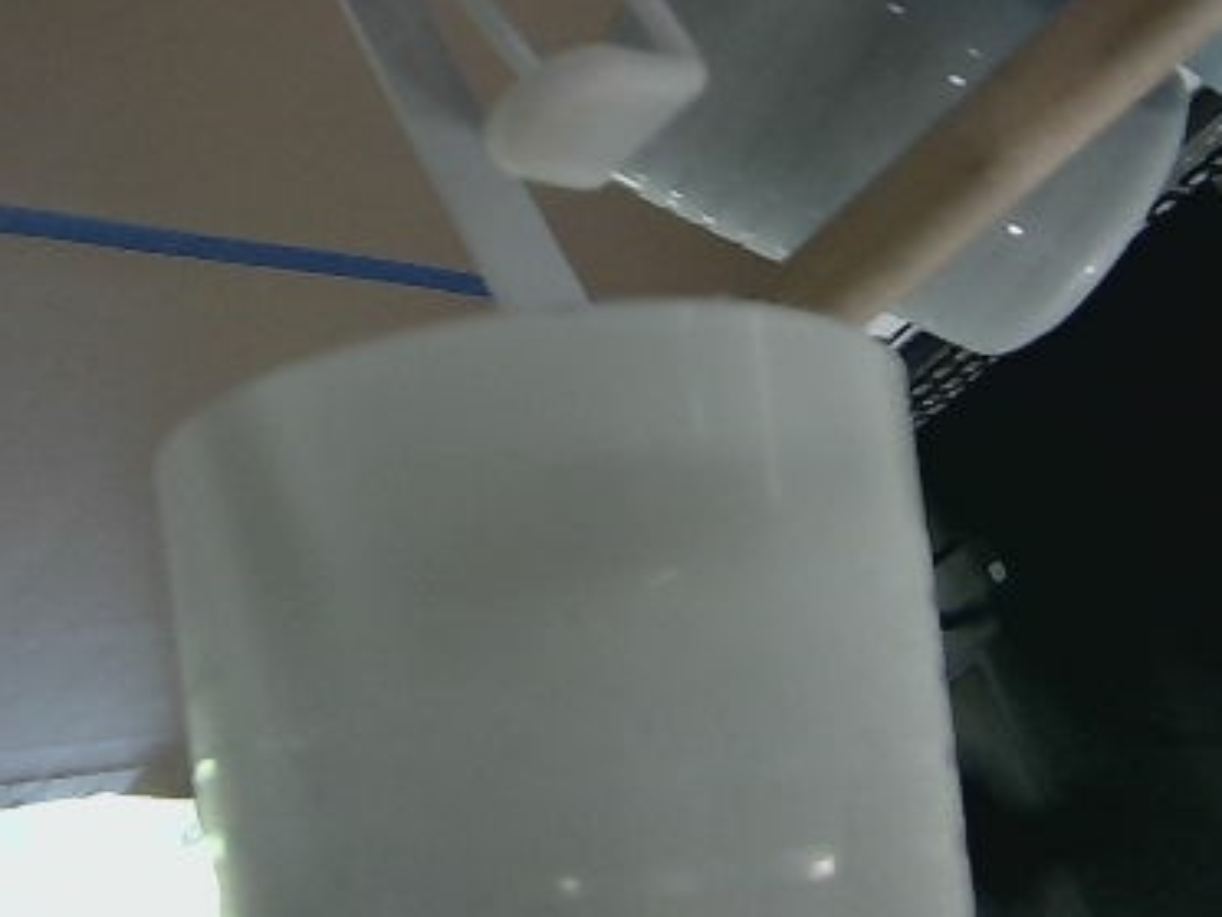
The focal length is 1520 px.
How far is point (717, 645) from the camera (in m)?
0.103
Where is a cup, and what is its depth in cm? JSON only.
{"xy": [556, 629], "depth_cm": 10.1}
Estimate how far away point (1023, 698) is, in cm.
64.6
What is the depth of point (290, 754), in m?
0.106
